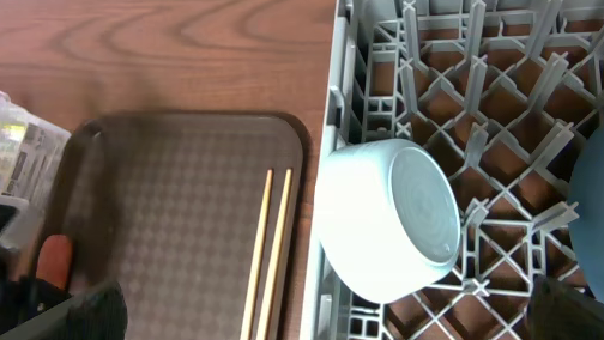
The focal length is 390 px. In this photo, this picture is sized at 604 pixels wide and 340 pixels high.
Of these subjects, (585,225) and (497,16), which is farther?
(497,16)

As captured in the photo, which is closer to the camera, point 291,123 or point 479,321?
point 479,321

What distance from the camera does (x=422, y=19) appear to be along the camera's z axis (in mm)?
377

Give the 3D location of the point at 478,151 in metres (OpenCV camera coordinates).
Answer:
(0.136, -0.014, 0.289)

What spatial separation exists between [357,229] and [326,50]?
0.251m

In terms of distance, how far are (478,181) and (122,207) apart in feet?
1.229

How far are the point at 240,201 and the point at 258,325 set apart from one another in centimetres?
12.0

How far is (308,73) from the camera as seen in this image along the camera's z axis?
0.423m

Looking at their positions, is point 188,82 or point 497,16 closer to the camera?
point 497,16

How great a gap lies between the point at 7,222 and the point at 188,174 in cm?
15.8

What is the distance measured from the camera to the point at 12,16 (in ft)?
2.024

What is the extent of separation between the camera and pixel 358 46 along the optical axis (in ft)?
1.203

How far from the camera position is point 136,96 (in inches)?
19.38

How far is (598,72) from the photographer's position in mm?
313

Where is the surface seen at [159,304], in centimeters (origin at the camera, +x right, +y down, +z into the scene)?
(-14.2, 13.5, 40.0)

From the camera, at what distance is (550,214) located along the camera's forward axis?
258 mm

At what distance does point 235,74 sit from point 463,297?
0.332 meters

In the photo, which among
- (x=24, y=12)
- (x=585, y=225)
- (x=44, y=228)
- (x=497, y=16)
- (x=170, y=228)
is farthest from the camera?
(x=24, y=12)

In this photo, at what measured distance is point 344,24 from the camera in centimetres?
31.1

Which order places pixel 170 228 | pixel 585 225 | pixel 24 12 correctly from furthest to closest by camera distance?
pixel 24 12, pixel 170 228, pixel 585 225

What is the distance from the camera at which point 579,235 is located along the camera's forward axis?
23.7 centimetres

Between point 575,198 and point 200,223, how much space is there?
33.3cm

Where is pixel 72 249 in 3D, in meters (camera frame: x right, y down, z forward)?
(-0.252, 0.088, 0.446)
